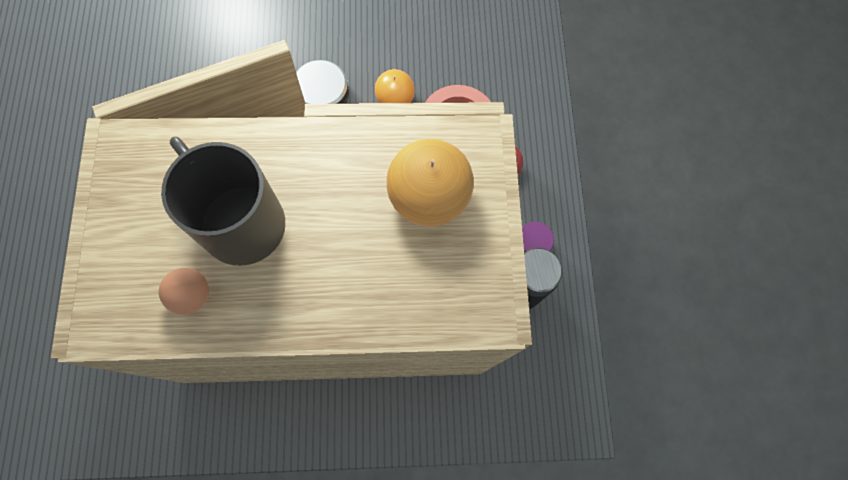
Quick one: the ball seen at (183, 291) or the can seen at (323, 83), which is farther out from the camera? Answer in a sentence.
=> The farther one is the can.
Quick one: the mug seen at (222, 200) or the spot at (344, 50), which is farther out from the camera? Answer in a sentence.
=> The farther one is the spot at (344, 50).
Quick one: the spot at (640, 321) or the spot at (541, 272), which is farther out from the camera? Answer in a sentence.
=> The farther one is the spot at (640, 321).
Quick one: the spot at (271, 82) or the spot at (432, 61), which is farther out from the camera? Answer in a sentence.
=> The farther one is the spot at (432, 61).
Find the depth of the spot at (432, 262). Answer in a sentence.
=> I'd estimate 21 inches.
